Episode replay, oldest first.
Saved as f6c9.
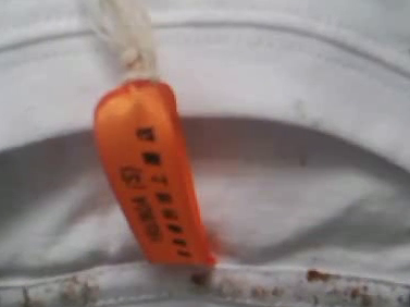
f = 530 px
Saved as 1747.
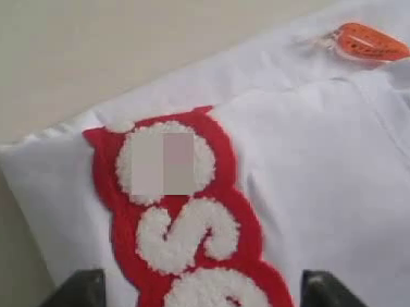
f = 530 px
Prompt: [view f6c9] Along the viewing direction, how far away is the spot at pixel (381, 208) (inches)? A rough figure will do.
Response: approximately 5 inches

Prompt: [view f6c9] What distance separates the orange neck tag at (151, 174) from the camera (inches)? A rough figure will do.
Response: approximately 4 inches

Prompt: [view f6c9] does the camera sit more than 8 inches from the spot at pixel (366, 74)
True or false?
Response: false

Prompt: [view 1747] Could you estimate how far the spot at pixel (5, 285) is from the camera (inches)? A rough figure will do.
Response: approximately 10 inches

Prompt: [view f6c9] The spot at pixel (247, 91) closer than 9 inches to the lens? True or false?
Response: true

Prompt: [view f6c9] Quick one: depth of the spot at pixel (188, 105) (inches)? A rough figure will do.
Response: approximately 4 inches

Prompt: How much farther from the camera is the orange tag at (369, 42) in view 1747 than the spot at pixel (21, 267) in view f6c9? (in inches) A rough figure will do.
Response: 10 inches

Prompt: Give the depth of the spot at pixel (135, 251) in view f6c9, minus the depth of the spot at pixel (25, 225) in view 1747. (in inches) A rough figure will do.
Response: -6 inches

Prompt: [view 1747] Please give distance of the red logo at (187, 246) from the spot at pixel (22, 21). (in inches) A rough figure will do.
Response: approximately 7 inches

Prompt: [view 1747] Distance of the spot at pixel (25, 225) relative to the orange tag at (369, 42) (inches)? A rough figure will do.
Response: approximately 10 inches

